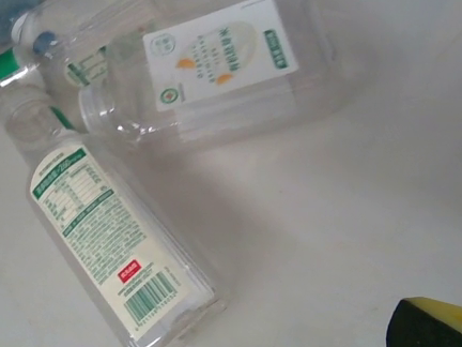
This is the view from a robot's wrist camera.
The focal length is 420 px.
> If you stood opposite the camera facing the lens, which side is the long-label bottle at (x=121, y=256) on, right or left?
Right.
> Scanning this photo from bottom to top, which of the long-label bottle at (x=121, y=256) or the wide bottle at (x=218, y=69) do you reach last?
The wide bottle.
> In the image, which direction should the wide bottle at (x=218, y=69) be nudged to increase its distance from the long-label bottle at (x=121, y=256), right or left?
Right.
